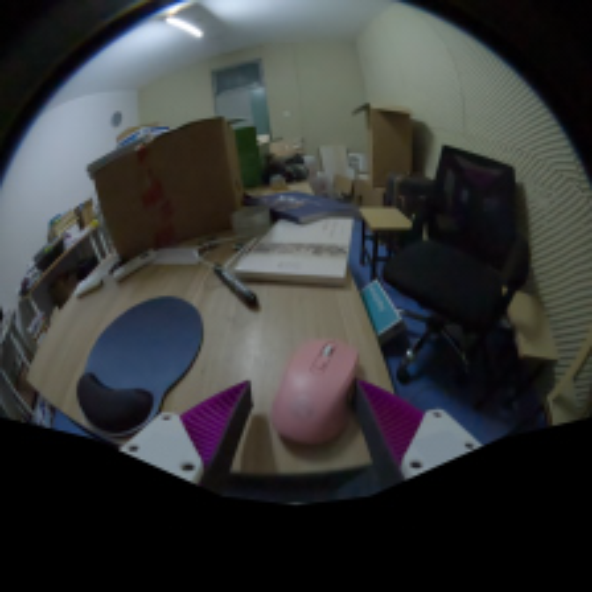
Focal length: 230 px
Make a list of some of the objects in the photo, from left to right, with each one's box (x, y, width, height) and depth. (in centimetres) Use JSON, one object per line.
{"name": "dark blue mouse pad", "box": [77, 296, 127, 140], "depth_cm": 23.3}
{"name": "brown cardboard box", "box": [95, 116, 148, 143], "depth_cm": 48.4}
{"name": "black pen", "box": [214, 264, 45, 45], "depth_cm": 35.4}
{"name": "white book", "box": [235, 219, 119, 66], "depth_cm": 38.4}
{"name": "green box", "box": [235, 127, 27, 61], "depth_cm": 90.6}
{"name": "pink computer mouse", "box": [272, 338, 87, 106], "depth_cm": 14.8}
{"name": "brown cardboard box", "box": [333, 174, 21, 24], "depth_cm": 257.2}
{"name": "brown cardboard box", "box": [352, 180, 31, 26], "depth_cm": 218.2}
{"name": "brown cardboard box", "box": [354, 103, 58, 85], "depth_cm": 145.4}
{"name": "wooden stool", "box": [359, 206, 53, 74], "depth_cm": 131.1}
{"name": "teal box", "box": [362, 280, 42, 66], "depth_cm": 102.4}
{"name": "black office chair", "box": [383, 145, 146, 238], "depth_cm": 82.6}

